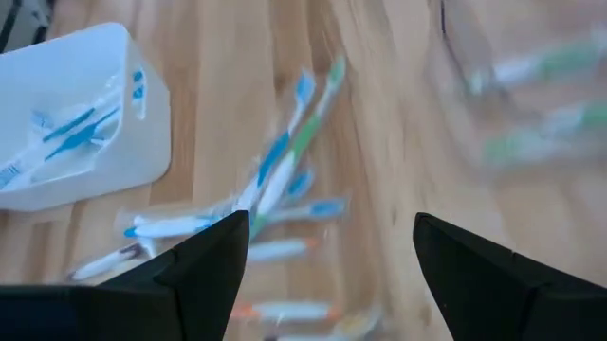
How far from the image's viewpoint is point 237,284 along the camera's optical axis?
0.094m

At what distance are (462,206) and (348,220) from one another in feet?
0.303

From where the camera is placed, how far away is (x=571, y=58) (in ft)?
0.906

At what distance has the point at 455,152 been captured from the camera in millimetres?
265

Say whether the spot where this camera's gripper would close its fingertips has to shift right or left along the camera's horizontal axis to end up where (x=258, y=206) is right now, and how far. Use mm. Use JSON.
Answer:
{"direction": "left", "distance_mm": 48}

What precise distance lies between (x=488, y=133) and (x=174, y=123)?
30.8 centimetres

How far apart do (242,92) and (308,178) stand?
127mm

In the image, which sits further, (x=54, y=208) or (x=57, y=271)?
(x=54, y=208)

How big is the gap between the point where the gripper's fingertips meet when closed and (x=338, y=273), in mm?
152

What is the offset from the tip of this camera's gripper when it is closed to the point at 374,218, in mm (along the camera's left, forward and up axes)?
(-48, 148, -21)

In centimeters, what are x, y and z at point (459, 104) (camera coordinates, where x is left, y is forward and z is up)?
(-14.3, 28.0, 6.1)

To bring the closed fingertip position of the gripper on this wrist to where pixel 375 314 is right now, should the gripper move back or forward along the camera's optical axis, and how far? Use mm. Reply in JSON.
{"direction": "forward", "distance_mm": 122}

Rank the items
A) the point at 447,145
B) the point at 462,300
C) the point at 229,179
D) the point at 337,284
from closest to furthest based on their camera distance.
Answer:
1. the point at 462,300
2. the point at 337,284
3. the point at 447,145
4. the point at 229,179

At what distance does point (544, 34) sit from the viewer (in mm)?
290

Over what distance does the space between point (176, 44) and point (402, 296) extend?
37.1cm

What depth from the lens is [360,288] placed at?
0.239 metres

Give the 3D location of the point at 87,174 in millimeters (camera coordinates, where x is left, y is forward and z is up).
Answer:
(185, 261, -3)

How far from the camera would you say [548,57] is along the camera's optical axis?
280 millimetres

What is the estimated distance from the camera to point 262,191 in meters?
0.258

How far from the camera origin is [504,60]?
28.8cm

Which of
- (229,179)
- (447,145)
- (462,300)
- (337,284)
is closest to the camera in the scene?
(462,300)

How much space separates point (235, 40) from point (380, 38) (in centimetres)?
16.6

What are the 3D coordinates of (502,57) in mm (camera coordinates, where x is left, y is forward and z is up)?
(-189, 290, 109)

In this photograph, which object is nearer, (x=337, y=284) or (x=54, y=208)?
(x=337, y=284)

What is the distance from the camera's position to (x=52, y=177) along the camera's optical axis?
12.64 inches

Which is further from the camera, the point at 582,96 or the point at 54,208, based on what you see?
the point at 54,208

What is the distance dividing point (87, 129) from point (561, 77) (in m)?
0.454
